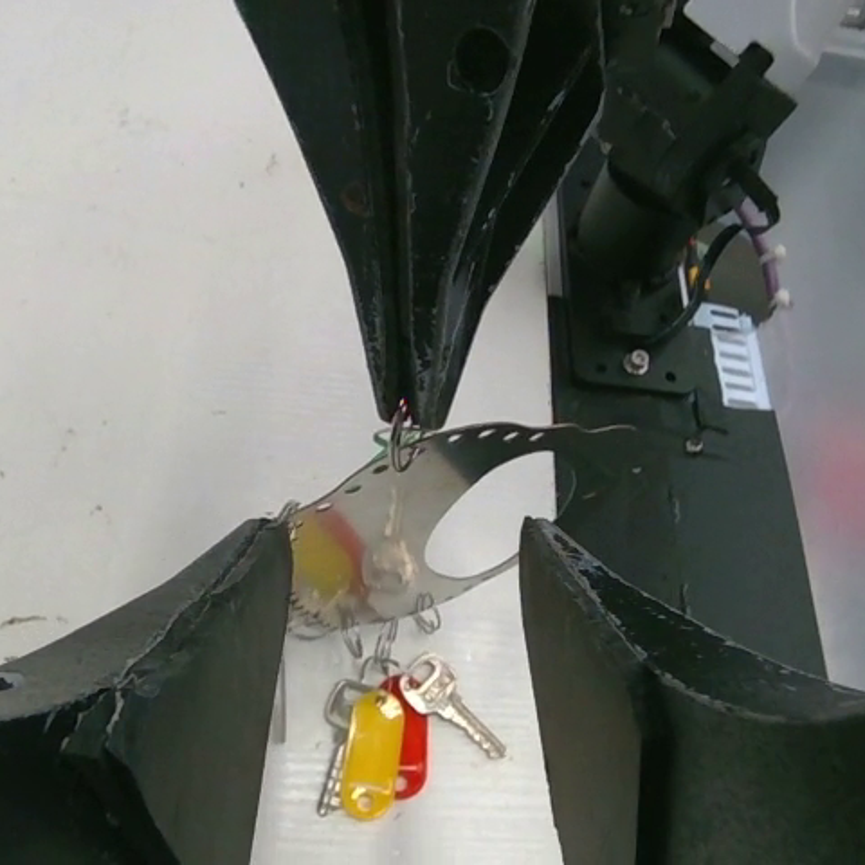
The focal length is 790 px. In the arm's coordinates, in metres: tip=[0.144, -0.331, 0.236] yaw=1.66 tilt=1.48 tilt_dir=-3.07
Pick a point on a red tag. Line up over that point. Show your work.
Red tag: pixel (413, 746)
Spot straight below the gripper: (333, 766)
Error right in the picture ~ 0.033 m
Error up in the picture ~ 0.008 m
Picture right, in the arm's axes = (cos(yaw), sin(yaw)) = (cos(1.66), sin(1.66)) = (-0.089, 0.996)
Picture up, in the arm's axes = (-sin(yaw), cos(yaw)) = (-0.996, -0.089)
Move = error right * picture right + error up * picture up = 0.033 * (-0.089, 0.996) + 0.008 * (-0.996, -0.089) = (-0.011, 0.032) m
Goal = tip + move = (0.144, -0.331) + (-0.011, 0.032) = (0.133, -0.299) m
Length of the move = sqrt((-0.011)**2 + 0.032**2) = 0.034 m
Lined up before the move (within 0.02 m)? 0.034 >= 0.02, so no
